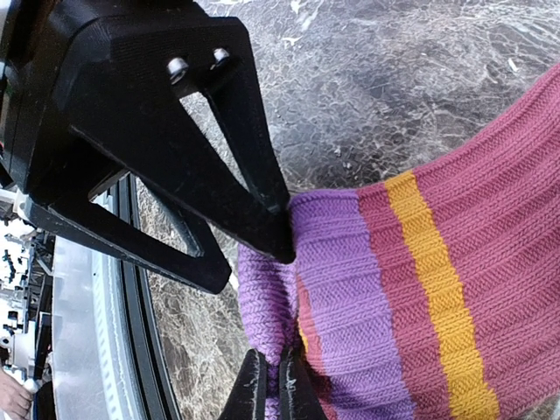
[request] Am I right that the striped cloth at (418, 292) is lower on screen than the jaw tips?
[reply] no
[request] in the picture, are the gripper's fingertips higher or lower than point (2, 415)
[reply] higher
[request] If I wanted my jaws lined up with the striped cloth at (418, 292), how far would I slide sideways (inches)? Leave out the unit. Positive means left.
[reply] -1.5
